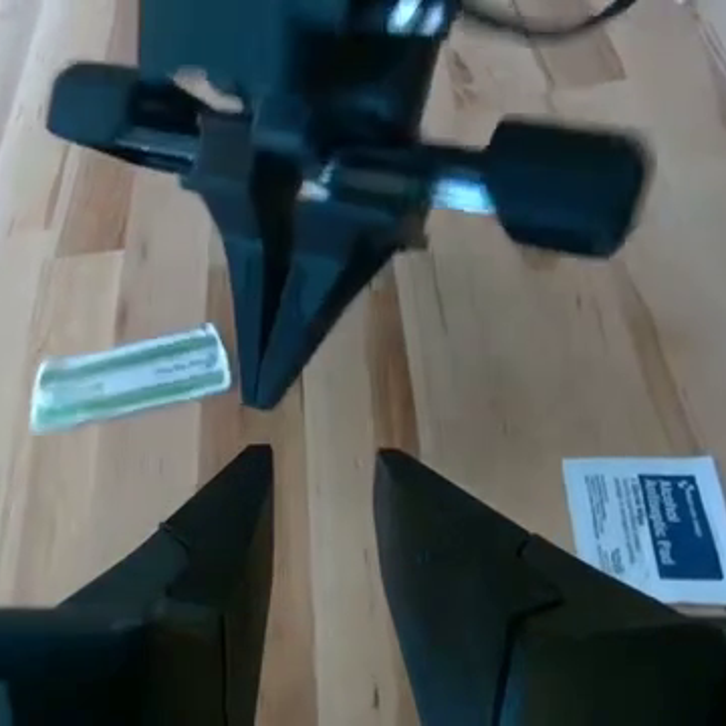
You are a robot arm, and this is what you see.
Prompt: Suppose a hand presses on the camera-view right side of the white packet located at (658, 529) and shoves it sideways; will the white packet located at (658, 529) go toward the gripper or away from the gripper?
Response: toward the gripper

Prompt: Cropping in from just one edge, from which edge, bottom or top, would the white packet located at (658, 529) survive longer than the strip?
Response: top

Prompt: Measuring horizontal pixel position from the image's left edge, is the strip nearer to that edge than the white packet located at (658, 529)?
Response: yes

